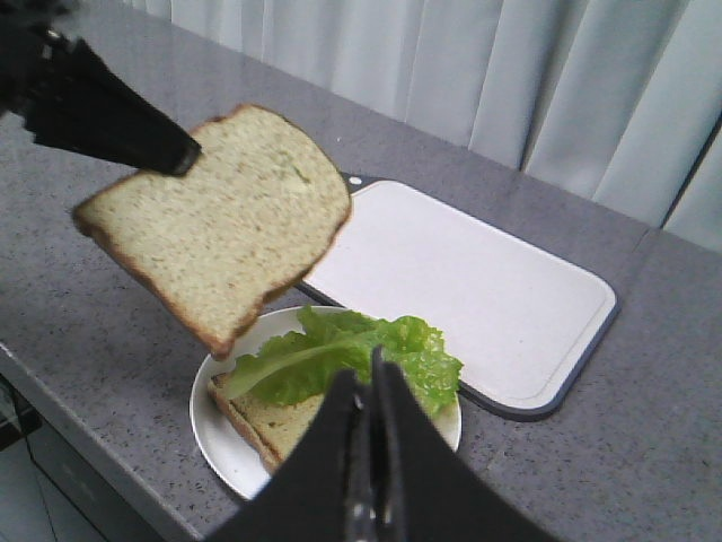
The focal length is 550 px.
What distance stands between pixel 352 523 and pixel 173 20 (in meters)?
1.200

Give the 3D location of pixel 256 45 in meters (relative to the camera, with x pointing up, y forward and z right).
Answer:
(0.378, 0.997, -0.180)

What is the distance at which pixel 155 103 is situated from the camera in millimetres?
795

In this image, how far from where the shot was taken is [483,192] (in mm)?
719

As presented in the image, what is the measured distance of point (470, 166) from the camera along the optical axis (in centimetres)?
77.8

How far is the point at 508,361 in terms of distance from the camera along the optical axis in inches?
17.98

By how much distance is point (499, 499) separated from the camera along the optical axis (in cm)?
7.0

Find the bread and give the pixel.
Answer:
(220, 220)

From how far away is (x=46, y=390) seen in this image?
382 mm

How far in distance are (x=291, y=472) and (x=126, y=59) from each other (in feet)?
3.220

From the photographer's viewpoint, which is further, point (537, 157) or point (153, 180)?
point (537, 157)

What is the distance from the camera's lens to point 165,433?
0.366 meters

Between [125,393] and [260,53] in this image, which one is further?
[260,53]

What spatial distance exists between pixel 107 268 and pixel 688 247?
64.8 centimetres

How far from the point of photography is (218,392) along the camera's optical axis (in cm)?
36.9

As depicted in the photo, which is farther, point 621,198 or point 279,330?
point 621,198

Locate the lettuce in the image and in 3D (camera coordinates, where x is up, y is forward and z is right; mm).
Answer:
[349,351], at (-65, 383, -6)

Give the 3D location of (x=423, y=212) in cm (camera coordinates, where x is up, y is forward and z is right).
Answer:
(5.2, 64.2, 7.6)

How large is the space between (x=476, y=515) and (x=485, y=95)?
30.23 inches
